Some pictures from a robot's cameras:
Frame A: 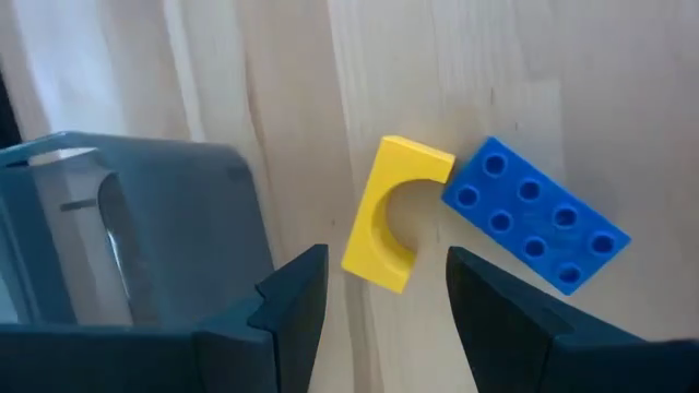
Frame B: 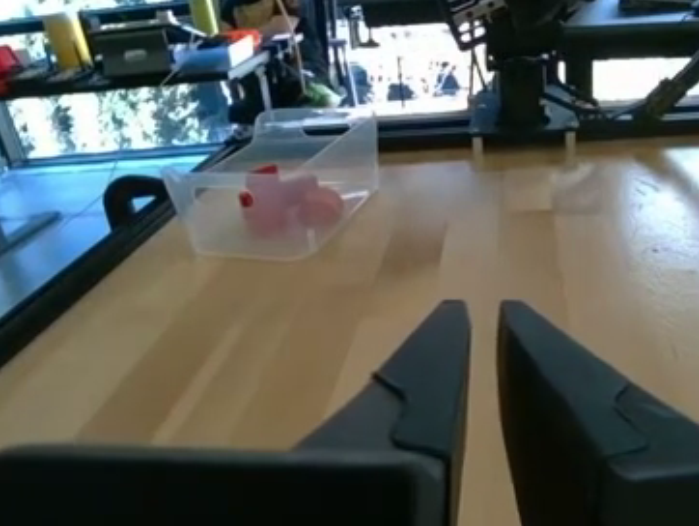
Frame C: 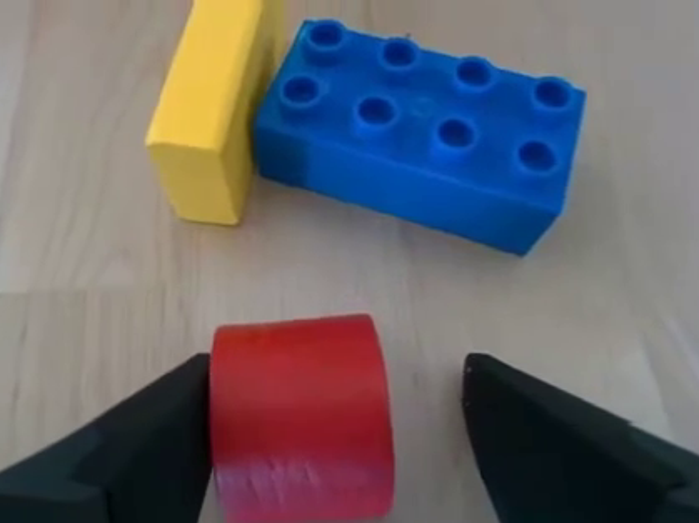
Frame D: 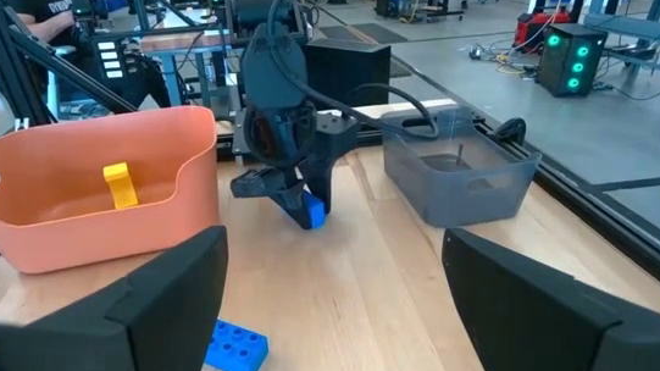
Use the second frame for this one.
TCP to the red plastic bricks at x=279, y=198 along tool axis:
15.5 inches
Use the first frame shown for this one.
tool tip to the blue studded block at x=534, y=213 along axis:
2.2 inches
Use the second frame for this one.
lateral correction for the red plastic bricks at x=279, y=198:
5.0 inches left
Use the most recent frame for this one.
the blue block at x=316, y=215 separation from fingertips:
14.6 inches
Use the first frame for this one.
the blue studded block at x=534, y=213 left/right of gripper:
right
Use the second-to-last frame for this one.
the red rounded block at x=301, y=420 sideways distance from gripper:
0.4 inches left
